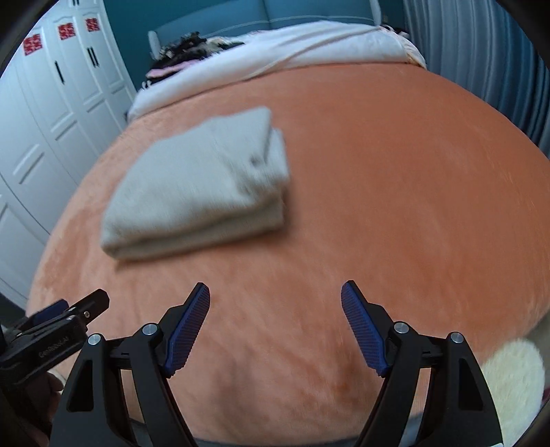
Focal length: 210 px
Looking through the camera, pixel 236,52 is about 72.1 centimeters away.
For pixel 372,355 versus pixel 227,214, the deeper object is pixel 227,214.
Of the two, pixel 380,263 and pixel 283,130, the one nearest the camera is pixel 380,263.
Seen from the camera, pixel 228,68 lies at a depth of 73.0 centimeters.
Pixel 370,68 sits 68.9 centimeters from the camera.
